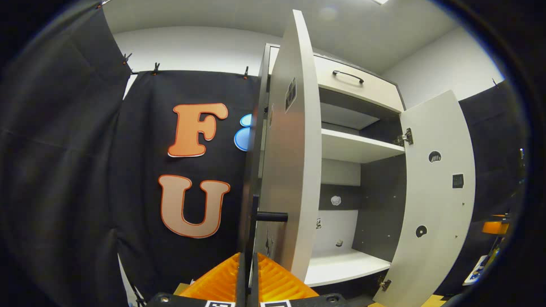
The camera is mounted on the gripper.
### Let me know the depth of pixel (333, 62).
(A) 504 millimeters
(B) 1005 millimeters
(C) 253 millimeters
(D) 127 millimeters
(C)

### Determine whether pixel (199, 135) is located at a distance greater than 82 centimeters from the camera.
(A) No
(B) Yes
(A)

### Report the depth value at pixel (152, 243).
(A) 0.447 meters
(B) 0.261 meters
(A)

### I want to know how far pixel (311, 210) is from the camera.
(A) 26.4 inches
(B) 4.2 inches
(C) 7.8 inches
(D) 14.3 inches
(B)

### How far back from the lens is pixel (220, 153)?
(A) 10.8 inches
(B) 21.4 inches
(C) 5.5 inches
(B)

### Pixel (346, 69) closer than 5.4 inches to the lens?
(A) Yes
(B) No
(B)

